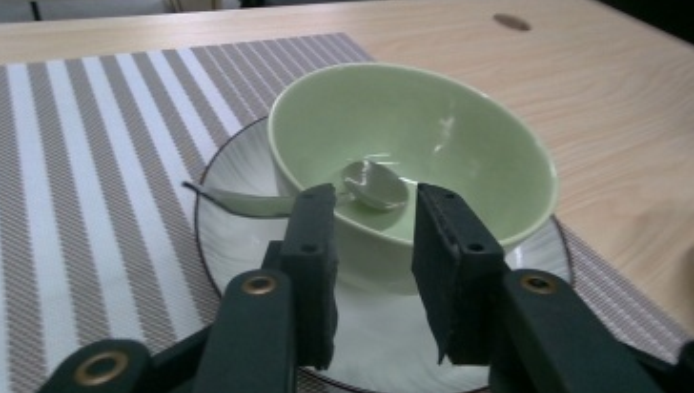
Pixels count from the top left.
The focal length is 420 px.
<question>For this image, determine the depth of the metal spoon at (380, 182). (Unit: centimetres)</question>
<answer>approximately 22 cm</answer>
<question>Find the depth of the surface at (397, 353). (Unit: centimetres)</question>
<answer>approximately 17 cm</answer>
<question>Between the green bowl at (447, 136) and the surface at (475, 254), which is further from where the shot was taken?</question>
<answer>the green bowl at (447, 136)</answer>
<question>Find which of the surface at (603, 155) and the surface at (105, 269) lies farther from the camera.</question>
<answer>the surface at (603, 155)</answer>
<question>How far from the camera would you say the surface at (637, 231) is in centimetres?</question>
<answer>approximately 28 cm</answer>
<question>Say the depth of the surface at (283, 229). (Unit: centimetres)</question>
<answer>approximately 21 cm</answer>
<question>How far away from the viewer does the surface at (551, 18) sit in centimetres?</question>
<answer>approximately 56 cm</answer>
